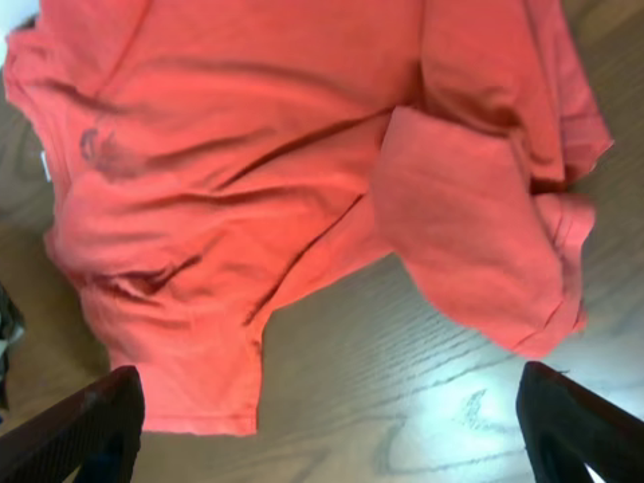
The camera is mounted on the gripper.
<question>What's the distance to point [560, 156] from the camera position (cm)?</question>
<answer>It's 28.0cm away.</answer>
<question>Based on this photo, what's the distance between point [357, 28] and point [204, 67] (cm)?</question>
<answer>~14.2cm</answer>
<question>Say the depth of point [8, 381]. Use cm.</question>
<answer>Roughly 59.2cm.</answer>
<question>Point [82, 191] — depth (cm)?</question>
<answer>About 45.0cm from the camera.</answer>
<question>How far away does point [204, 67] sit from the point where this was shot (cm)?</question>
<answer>Roughly 38.3cm.</answer>
